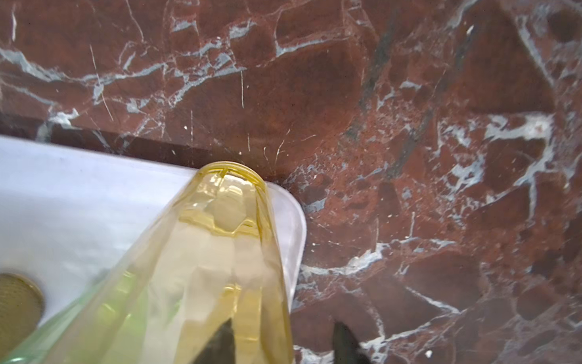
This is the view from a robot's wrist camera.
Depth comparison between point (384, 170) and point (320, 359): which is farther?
Point (320, 359)

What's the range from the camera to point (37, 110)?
17.1 cm

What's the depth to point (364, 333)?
24.1 cm

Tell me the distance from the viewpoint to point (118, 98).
17.4 cm

